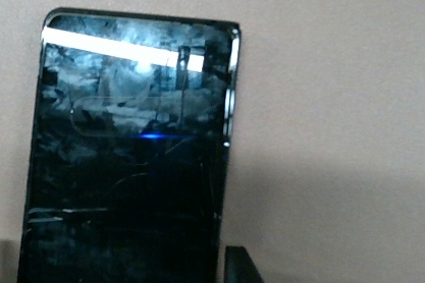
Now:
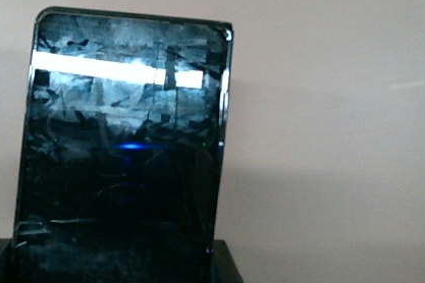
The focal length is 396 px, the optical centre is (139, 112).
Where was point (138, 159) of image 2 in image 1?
moved
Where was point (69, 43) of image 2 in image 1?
moved
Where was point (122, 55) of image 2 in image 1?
moved
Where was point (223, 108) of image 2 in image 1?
moved
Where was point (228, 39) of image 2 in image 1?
moved
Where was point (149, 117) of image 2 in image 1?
moved
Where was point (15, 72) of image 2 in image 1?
out of view
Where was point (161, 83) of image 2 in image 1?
moved
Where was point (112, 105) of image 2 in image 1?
moved
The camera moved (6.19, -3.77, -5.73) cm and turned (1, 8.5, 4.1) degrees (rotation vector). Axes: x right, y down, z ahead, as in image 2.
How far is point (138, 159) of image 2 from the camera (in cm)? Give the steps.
Match in image 1: it moved, so can't triangulate
Depth by eye: about 14.1 cm
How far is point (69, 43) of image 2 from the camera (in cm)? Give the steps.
Match in image 1: it moved, so can't triangulate
Depth by eye: about 14.2 cm
